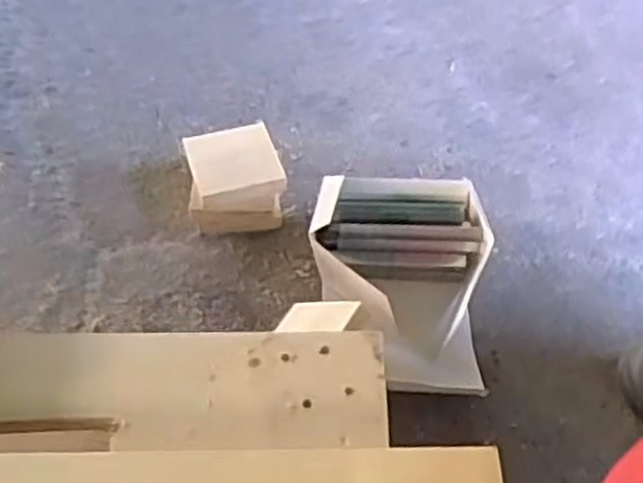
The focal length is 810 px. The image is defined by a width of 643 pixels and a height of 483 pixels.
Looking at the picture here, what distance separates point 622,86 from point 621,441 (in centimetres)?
44.1

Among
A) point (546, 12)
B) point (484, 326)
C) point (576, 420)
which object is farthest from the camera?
point (546, 12)

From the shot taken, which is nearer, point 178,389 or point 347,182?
point 178,389

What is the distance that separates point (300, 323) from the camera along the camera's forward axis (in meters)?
0.628

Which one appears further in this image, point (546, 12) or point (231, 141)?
point (546, 12)

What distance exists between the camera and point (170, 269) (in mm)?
686

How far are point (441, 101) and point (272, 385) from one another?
0.438 m

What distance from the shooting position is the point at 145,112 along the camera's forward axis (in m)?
0.811

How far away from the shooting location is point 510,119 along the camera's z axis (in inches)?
32.49

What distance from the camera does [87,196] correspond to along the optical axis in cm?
74.2

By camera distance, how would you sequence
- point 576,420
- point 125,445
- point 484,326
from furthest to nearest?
point 484,326, point 576,420, point 125,445

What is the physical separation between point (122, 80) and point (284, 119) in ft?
0.557

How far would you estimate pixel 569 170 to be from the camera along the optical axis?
30.64 inches

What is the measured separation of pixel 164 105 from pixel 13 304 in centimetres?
25.6

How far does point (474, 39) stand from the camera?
90.2 cm

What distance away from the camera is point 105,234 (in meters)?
0.715

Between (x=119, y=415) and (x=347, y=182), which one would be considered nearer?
(x=119, y=415)

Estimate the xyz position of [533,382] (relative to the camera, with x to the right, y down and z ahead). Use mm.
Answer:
(163, 108, 608)

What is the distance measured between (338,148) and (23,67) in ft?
1.115

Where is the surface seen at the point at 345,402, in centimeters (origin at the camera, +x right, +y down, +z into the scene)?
(1.4, 9.8, 49.0)

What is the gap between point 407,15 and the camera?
0.927 meters

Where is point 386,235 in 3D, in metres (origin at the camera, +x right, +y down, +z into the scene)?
(0.053, -0.005, 0.659)

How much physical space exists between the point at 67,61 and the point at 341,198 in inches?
14.69
